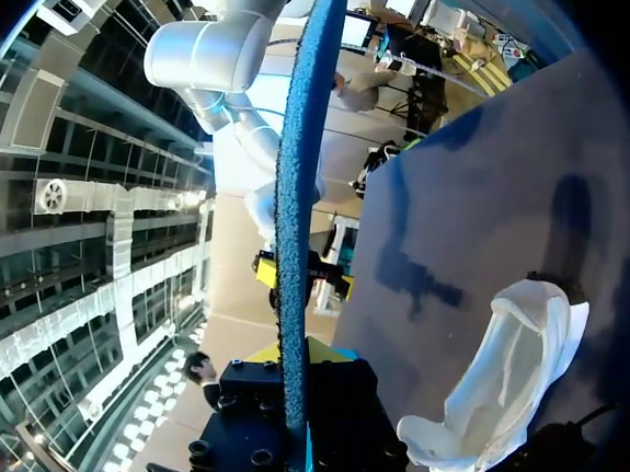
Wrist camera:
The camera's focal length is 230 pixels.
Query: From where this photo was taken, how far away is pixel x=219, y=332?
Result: 2.417 m, roughly.
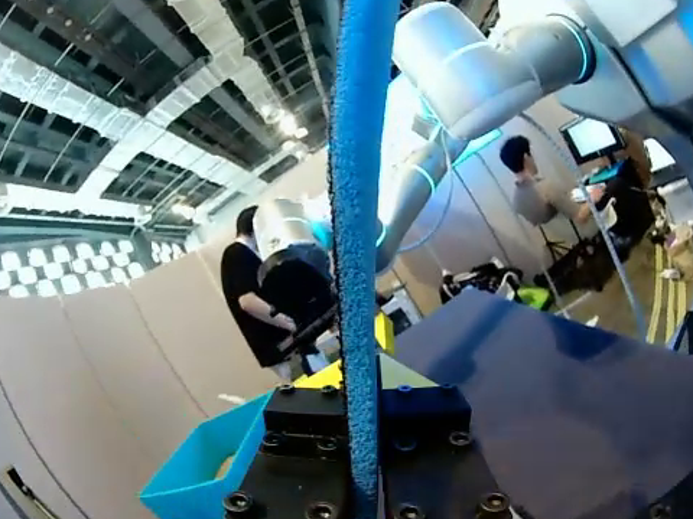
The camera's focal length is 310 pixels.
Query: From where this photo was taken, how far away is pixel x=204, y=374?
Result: 2.332 m, roughly.
